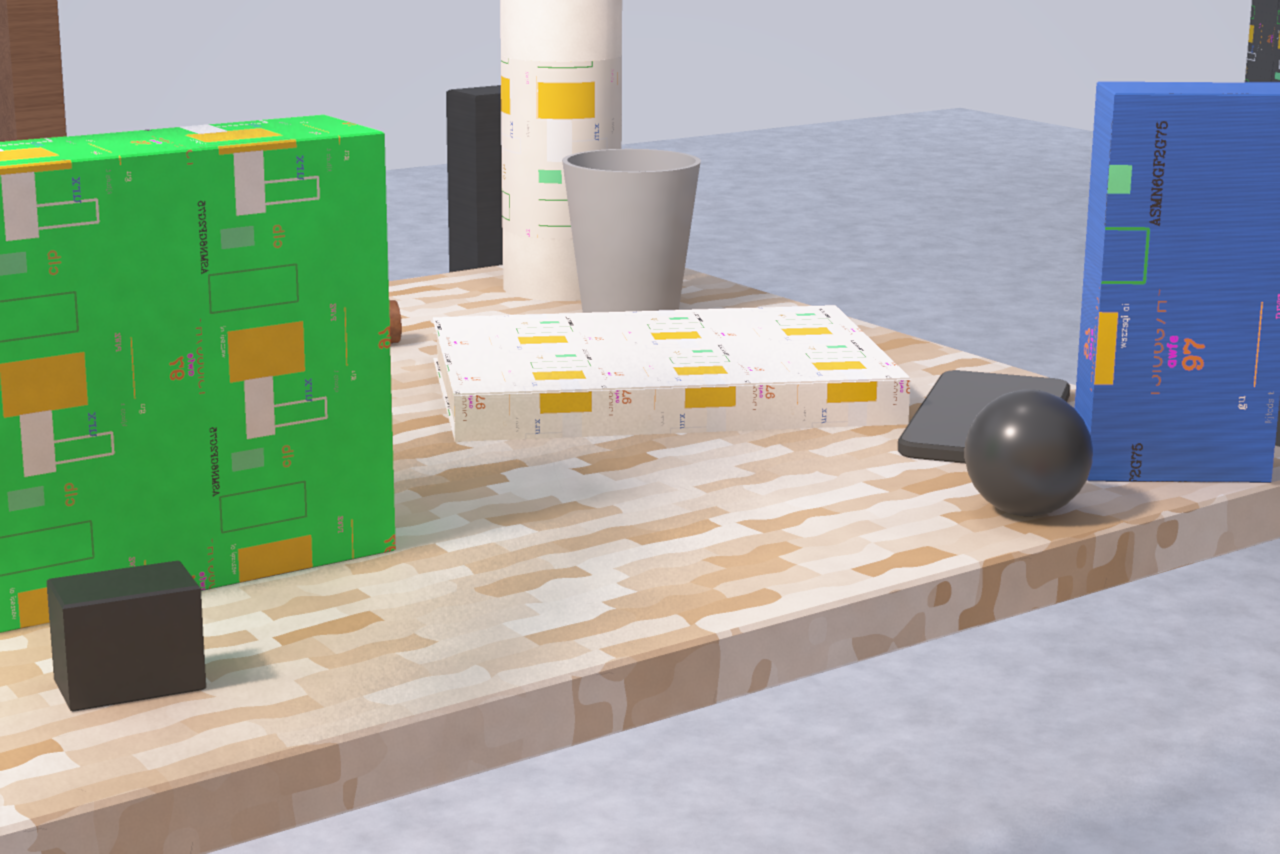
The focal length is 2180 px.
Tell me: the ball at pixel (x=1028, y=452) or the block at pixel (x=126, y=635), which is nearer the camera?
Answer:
the block
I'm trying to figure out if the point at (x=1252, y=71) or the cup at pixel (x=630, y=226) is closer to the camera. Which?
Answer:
the cup at pixel (x=630, y=226)
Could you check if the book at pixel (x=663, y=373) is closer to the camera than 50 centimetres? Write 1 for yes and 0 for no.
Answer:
0
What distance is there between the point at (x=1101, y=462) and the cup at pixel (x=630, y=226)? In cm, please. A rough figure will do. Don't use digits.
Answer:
thirty-seven centimetres
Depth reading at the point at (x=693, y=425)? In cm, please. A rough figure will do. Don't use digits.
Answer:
one hundred ten centimetres
